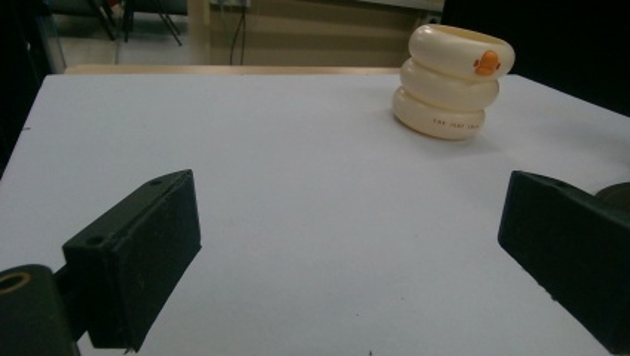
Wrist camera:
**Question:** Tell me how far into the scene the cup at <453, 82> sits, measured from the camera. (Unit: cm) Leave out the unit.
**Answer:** 31

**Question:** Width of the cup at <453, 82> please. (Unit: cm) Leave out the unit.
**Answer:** 10

